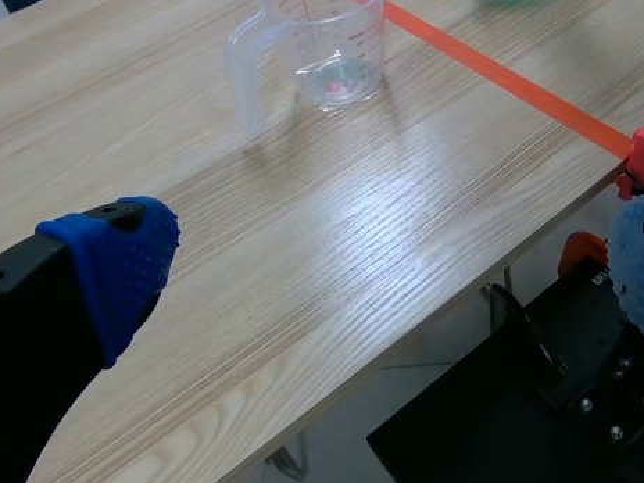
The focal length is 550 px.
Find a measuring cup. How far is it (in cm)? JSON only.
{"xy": [325, 32], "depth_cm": 37.2}
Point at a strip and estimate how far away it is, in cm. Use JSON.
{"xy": [578, 120], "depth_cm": 38.7}
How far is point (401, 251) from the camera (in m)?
0.338
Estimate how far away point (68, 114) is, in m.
0.479
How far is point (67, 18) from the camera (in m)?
0.590
